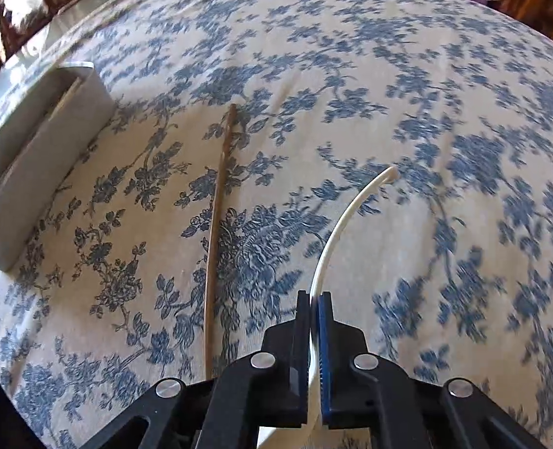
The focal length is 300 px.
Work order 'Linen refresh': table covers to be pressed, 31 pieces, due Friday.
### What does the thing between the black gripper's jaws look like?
A thin, curved, cream-coloured object

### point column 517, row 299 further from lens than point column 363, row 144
No

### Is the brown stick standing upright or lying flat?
The brown stick is lying flat.

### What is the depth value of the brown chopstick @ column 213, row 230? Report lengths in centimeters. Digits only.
18.6

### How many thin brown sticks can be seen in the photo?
One

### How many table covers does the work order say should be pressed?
31 pieces

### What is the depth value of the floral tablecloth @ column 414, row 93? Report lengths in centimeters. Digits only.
23.0

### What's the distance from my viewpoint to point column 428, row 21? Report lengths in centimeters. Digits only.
30.3

